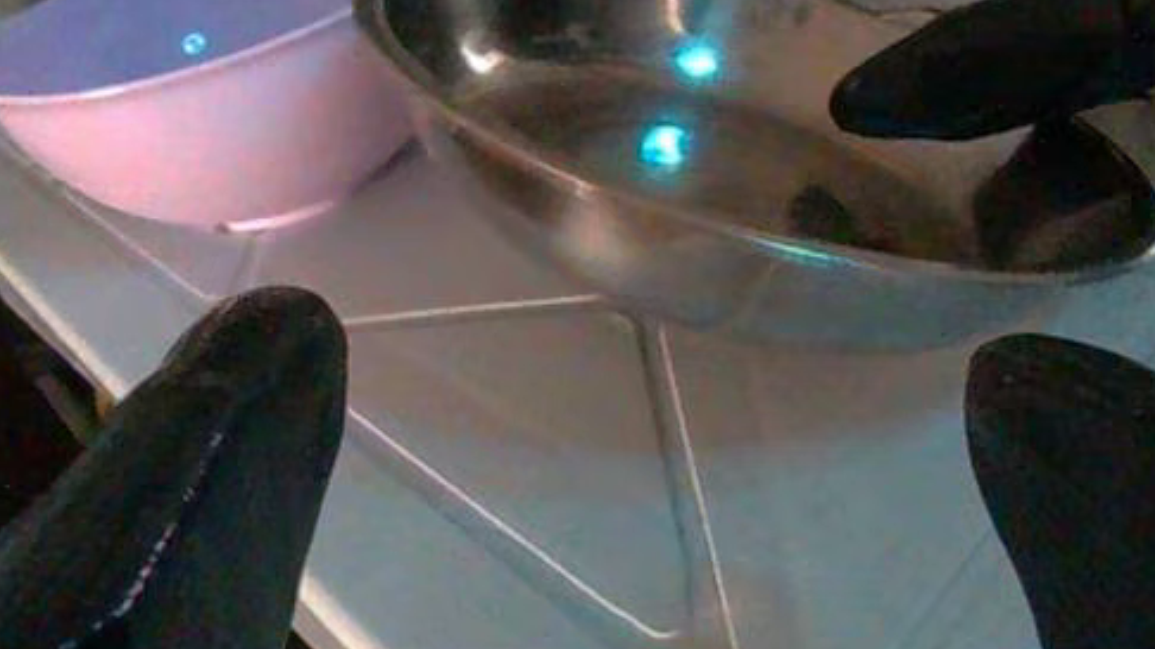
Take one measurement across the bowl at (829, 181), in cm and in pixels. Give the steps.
Real span ≈ 12.5 cm
Opposite edges: (401, 70), (1137, 261)
Apparent span = √((1137 − 401)² + (261 − 70)²) = 760 px
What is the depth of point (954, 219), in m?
0.21
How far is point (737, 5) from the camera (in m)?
0.26
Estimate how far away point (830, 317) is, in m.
0.14
